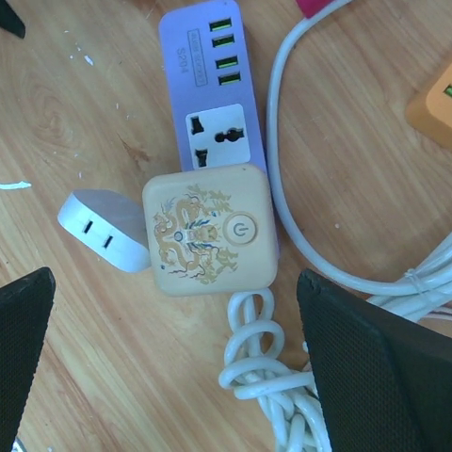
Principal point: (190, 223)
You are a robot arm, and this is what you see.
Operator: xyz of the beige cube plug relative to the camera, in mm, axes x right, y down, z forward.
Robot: 8, -4, 178
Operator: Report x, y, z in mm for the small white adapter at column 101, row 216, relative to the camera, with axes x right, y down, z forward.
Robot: -43, -4, 197
